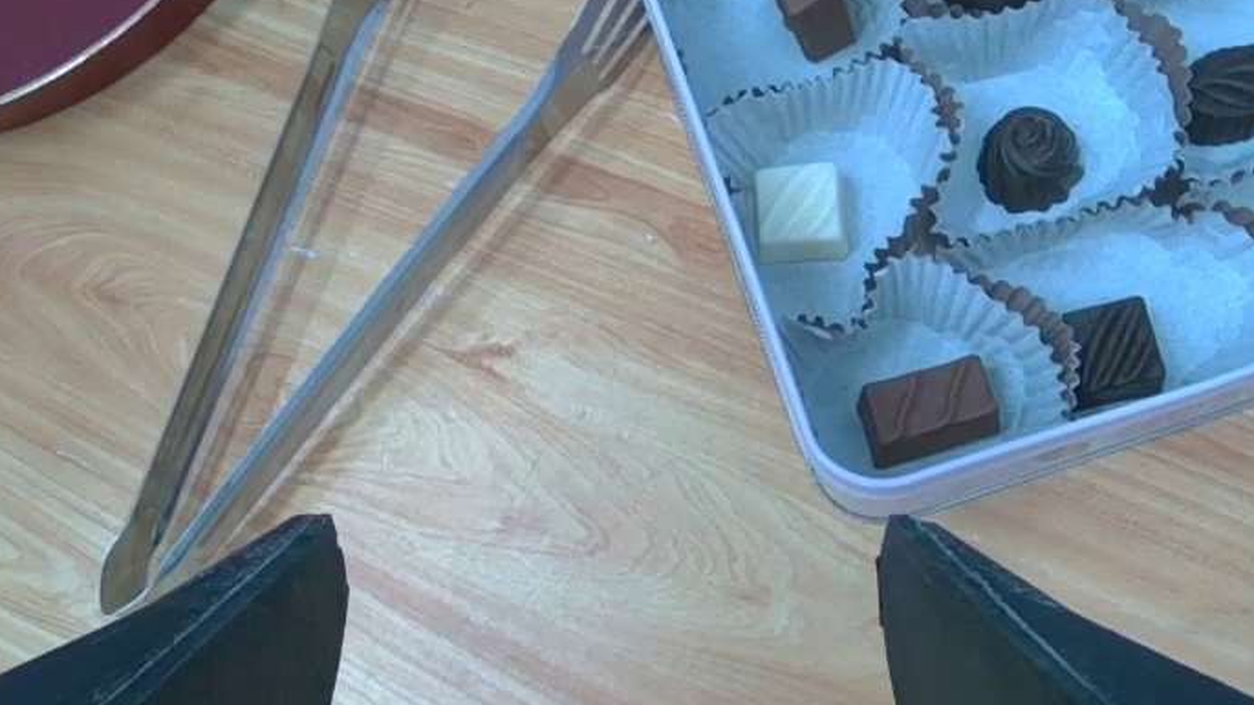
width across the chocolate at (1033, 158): 0.027 metres.
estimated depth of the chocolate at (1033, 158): 0.321 metres.
